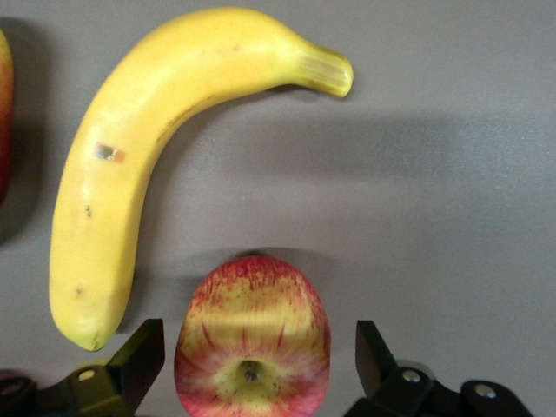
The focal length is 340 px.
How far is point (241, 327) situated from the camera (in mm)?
127

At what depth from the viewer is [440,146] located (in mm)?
177

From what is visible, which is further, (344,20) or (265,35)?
(344,20)

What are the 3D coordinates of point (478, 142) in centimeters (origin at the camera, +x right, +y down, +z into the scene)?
(10.4, -3.7, 17.7)

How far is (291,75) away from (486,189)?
0.402 feet

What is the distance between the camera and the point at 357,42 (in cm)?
16.8

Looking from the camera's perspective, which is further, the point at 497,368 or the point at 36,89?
the point at 497,368

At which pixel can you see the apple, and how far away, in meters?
(252, 340), 0.126 meters

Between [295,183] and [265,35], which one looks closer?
[265,35]

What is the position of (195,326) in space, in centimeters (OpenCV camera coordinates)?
(-3.3, 4.4, 13.1)

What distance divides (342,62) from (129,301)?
0.17 meters

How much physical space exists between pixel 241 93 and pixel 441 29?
10.6 cm

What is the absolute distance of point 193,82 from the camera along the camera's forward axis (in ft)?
0.45

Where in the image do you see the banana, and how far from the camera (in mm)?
(148, 148), 144 mm

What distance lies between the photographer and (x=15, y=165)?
0.577ft

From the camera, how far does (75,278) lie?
0.15 metres

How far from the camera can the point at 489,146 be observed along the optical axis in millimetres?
177

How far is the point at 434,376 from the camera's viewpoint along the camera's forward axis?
202 mm

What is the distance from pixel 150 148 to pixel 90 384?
9.1 centimetres
